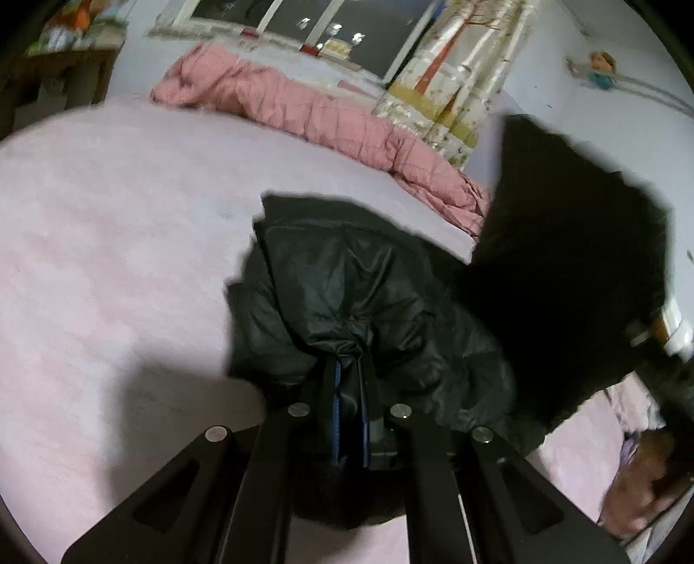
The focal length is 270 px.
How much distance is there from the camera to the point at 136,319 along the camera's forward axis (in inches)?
4.72

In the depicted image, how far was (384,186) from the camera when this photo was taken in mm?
764

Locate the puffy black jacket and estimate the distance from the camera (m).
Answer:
[360,304], 0.136 m

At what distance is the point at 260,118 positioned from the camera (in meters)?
0.72

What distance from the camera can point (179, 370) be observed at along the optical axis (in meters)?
0.11

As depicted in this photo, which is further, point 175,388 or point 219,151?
point 219,151

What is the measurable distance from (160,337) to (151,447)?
6.4cm

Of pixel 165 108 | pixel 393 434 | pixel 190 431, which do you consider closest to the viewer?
pixel 393 434

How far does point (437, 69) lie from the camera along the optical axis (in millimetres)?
852

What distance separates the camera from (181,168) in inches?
11.13

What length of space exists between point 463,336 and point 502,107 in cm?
169.4

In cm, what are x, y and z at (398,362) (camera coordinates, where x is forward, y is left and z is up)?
(12.7, -2.6, -3.6)

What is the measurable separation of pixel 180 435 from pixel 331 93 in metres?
1.33

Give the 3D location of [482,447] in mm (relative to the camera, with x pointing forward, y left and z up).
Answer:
(59, -39, -45)

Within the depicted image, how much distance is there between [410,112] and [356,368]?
1.27 m

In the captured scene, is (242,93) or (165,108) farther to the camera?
(242,93)

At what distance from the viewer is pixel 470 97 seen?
94.1 cm

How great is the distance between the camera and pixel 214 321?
152 mm
